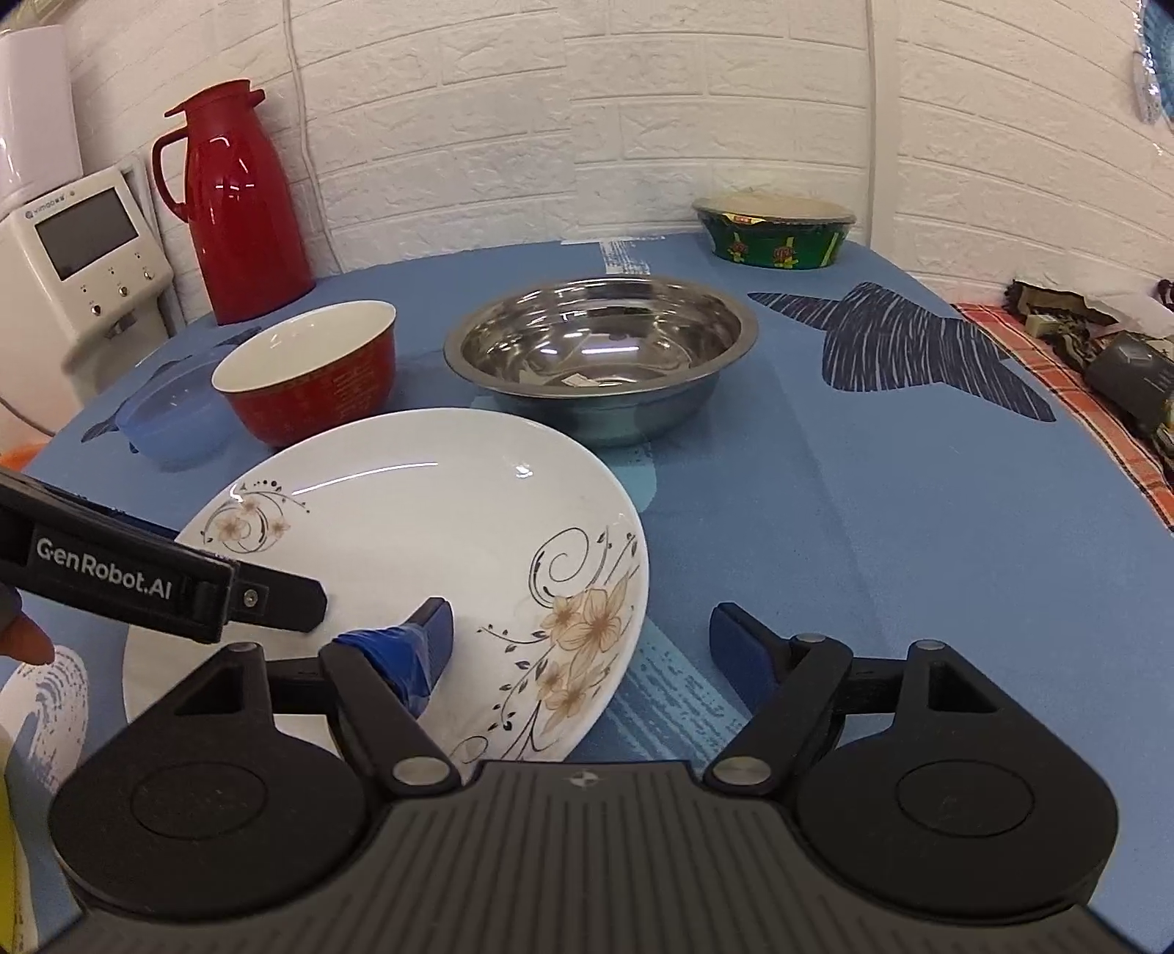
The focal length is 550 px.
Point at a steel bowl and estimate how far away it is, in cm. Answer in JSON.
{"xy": [609, 359], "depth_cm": 28.6}
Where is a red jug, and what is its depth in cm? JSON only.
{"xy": [238, 210], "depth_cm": 47.5}
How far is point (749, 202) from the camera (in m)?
0.48
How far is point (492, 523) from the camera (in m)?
0.20
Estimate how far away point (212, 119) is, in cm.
41.0
